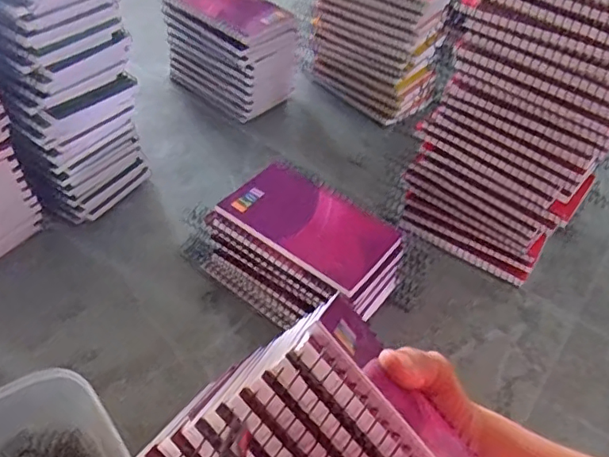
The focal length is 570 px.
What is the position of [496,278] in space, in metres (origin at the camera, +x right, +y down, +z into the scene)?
(0.181, 0.047, 0.536)

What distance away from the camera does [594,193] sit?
0.536m

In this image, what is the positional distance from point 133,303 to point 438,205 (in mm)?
292

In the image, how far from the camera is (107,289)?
0.484 meters

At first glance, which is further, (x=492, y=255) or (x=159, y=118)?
(x=159, y=118)

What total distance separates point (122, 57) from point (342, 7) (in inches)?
11.15

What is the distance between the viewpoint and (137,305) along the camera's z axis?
47.4 centimetres

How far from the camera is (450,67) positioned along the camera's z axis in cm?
46.6

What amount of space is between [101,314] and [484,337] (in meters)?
0.321

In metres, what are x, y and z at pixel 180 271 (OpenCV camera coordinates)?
(-0.109, 0.038, 0.503)

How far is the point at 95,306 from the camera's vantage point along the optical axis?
470 mm

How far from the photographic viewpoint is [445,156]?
0.518m

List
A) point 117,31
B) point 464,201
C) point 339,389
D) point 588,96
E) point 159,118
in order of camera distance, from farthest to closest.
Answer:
point 159,118 → point 464,201 → point 117,31 → point 588,96 → point 339,389

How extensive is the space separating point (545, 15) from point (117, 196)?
40.7 centimetres

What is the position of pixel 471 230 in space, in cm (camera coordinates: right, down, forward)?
(15.8, 0.2, 53.9)

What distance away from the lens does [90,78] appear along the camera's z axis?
1.537 feet

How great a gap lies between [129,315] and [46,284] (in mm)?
81

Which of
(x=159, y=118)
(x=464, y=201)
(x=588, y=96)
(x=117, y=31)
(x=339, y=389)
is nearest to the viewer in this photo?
(x=339, y=389)

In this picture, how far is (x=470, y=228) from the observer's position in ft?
1.765

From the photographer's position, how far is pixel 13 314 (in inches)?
18.24

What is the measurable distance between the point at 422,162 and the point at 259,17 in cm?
24.1

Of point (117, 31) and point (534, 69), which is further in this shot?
point (117, 31)

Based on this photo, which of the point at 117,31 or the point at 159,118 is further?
the point at 159,118
